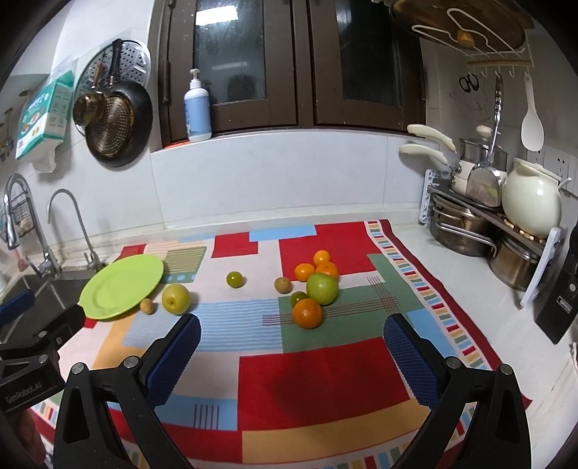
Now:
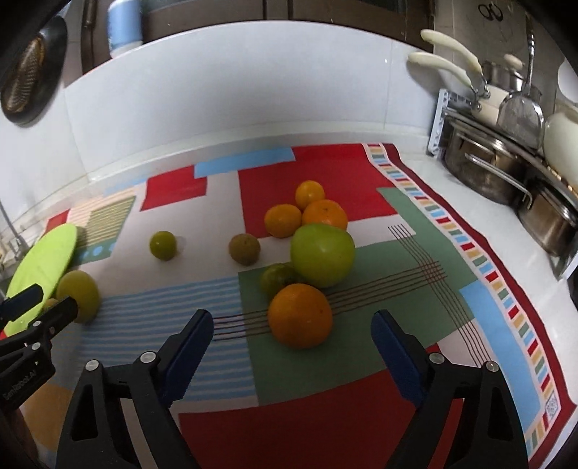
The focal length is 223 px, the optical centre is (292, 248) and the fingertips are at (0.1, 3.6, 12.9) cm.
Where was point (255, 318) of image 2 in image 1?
[286, 316]
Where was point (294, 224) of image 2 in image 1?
[309, 274]
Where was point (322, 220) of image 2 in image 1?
[324, 272]
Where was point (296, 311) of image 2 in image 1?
[305, 309]
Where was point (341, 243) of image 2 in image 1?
[330, 283]
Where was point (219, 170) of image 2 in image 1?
[266, 237]
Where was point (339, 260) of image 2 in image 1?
[329, 291]
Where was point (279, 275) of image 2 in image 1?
[299, 296]
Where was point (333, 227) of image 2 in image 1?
[329, 276]
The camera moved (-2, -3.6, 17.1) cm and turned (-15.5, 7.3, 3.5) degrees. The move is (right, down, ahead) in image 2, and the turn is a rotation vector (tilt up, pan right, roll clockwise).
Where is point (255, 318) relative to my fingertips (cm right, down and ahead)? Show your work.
Match in image 1: (286, 316)
Lens distortion: small
Corrected for the turn = (286, 316) rotated by (15.5, -7.3, -3.5) degrees = (260, 255)
Shift in y = 255 - 318 = -63 px
Pixels from centre = 255 - 248 = 7 px
Depth = (focal length * move down - pixels from centre * move ahead) / shift = (223 * (-3.6) - 7 * 17.1) / (-63) = (-802.8 - 119.7) / (-63) = -922.5 / (-63) = 14.6 cm
Right of the camera ≈ -2.5 cm
Down from the camera ≈ 4.8 cm
From the fingertips = (right, down, depth) - fingertips = (-2.5, 4.8, 14.6) - (0.1, 3.6, 12.9) = (-2.6, 1.2, 1.7) cm
Is that point where the fingertips would close? maybe
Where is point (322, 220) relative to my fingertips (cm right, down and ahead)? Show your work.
Match in image 1: (324, 272)
Lens distortion: small
Corrected for the turn = (324, 272) rotated by (15.5, -7.3, -3.5) degrees = (295, 210)
Shift in x = 295 - 322 = -27 px
Pixels from centre = 295 - 292 = 3 px
Depth = (focal length * move right - pixels from centre * move ahead) / shift = (223 * (-2) - 3 * 17.1) / (-27) = (-446 - 51.3) / (-27) = -497.3 / (-27) = 18.4 cm
Right of the camera = (x - centre x) * depth / focal length = (322 - 292) * 18.4 / 223 = 2.5 cm
Down from the camera = (y - centre y) * depth / focal length = (220 - 248) * 18.4 / 223 = -2.3 cm
From the fingertips = (right, down, depth) - fingertips = (2.5, -2.3, 18.4) - (0.1, 3.6, 12.9) = (2.4, -5.9, 5.5) cm
Is that point where the fingertips would close? no
